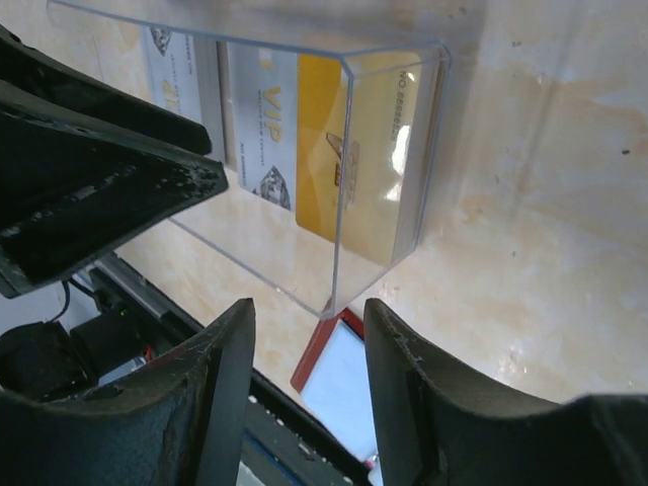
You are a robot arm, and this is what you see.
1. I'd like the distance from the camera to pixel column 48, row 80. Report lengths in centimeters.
16.6
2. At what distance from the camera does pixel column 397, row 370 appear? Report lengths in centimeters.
8.7
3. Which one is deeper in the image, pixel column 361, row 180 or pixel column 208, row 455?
pixel column 361, row 180
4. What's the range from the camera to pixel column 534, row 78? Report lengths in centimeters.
14.5
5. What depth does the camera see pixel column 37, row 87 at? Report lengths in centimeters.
16.6
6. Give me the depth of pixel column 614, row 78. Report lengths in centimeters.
13.1
